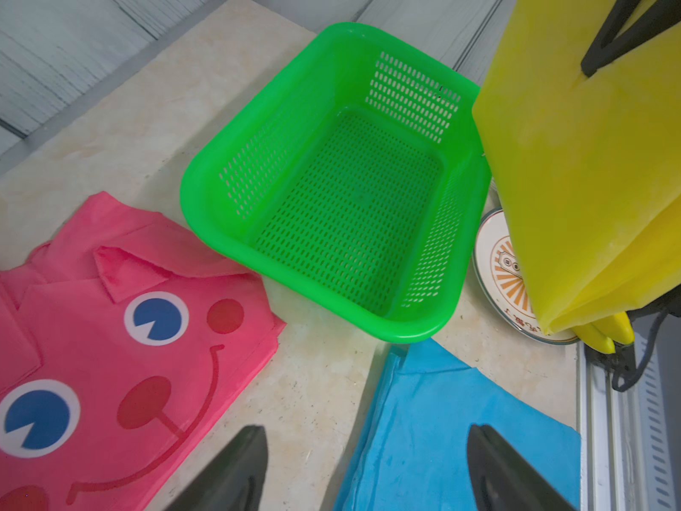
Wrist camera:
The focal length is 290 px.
Compared with the fingertips, the raincoat seen at (603,176) sits off to the side by 0.157 metres right.
The move that takes the tool tip to the basket seen at (250,176), in its own frame, is 0.115 metres left, 0.031 metres up and 0.254 metres forward.
The distance from the camera to the raincoat seen at (603,176) is 0.181 metres.
